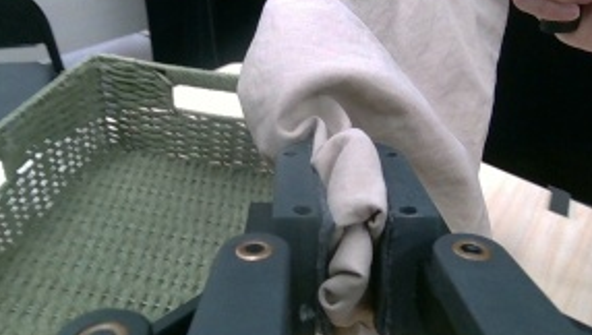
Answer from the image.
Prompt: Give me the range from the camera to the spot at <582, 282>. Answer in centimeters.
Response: approx. 42.5 cm

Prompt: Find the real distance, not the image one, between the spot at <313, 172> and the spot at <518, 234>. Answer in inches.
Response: approx. 17.2 in

